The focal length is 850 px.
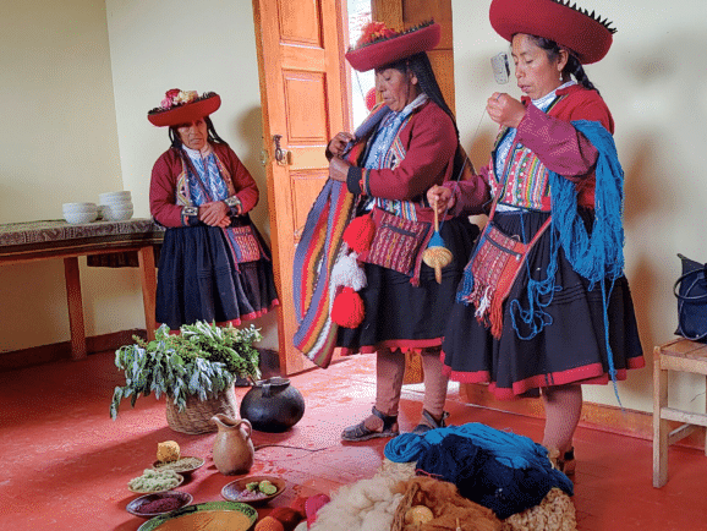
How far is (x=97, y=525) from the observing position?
281 centimetres

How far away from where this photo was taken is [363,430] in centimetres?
353

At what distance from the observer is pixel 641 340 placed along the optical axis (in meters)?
3.34

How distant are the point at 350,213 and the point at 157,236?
5.96 feet

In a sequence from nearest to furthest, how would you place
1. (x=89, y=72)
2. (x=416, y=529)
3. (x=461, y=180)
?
(x=416, y=529) < (x=461, y=180) < (x=89, y=72)

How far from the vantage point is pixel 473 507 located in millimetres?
2182

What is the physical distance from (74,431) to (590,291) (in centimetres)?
247

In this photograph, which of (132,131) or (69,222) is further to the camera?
(132,131)

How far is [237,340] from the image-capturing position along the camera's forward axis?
12.5 feet

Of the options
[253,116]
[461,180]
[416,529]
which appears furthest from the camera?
[253,116]

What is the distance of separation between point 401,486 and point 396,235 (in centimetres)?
125

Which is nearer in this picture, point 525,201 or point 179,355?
point 525,201

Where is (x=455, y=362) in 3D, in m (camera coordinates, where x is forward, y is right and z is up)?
(2.94, 0.36, -0.34)

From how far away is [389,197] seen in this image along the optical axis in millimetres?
3170

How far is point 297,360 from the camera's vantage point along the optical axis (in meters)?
4.72

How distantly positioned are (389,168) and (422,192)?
154 mm

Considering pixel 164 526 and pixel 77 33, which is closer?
pixel 164 526

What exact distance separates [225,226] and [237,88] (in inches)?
34.9

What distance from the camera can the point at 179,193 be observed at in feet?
15.0

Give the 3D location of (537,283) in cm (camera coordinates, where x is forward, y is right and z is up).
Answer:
(270, 59, -6)

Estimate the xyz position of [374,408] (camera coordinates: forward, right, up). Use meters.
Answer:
(3.59, 0.09, -0.61)

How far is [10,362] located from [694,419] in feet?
13.6

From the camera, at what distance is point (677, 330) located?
298 centimetres
